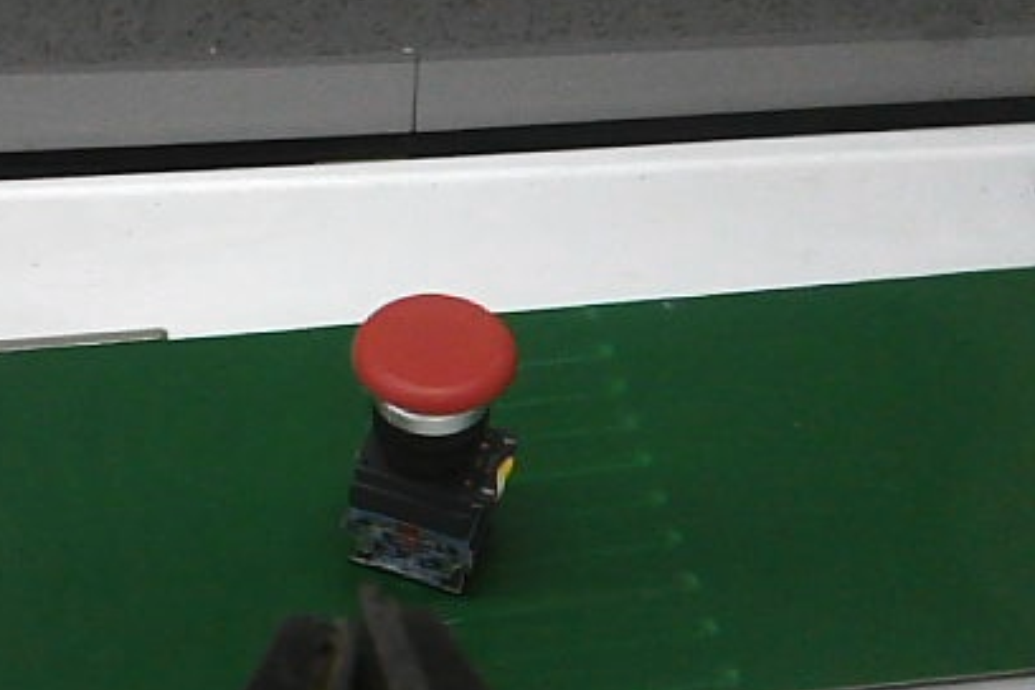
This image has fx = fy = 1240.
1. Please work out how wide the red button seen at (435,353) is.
Somewhere near 3.8 cm.
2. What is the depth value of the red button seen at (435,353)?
29.2 cm or so.
